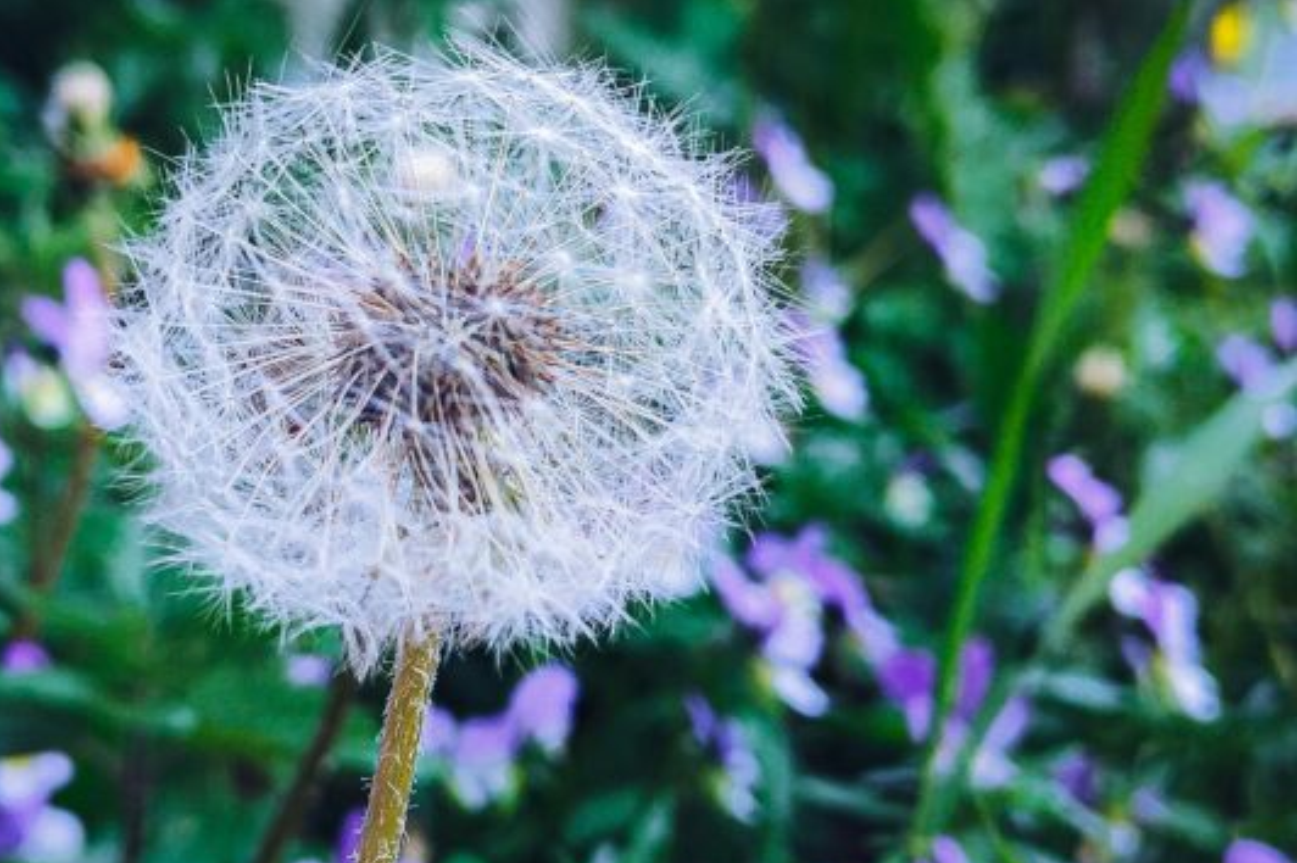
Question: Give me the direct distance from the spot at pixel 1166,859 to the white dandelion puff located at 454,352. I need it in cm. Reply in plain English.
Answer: Best guess: 12.8 cm.

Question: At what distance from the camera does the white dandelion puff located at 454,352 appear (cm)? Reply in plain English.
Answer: 18.7 cm from the camera.

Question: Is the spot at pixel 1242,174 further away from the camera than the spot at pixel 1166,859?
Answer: yes

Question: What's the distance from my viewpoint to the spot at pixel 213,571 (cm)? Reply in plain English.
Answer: I'd say 18.6 cm.

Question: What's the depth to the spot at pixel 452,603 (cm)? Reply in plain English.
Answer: 17.7 cm or so.

